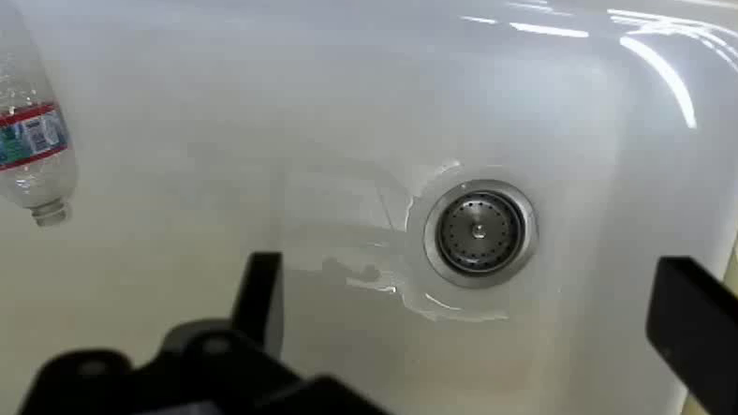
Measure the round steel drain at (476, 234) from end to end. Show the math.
True size ≈ 11.0 cm
Endpoints: (424, 234), (536, 234)
Size in pixels = 536 - 424 = 112 px
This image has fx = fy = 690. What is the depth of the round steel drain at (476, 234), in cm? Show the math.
Depth = focal length × true size / size in pixels = 690 × 11.0 / 112 = 67.8 cm
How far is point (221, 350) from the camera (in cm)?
11.3
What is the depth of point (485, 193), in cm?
66.1
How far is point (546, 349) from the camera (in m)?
0.705
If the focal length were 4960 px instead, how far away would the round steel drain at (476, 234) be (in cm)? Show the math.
Depth = focal length × true size / size in pixels = 4960 × 11.0 / 112 = 487.1 cm
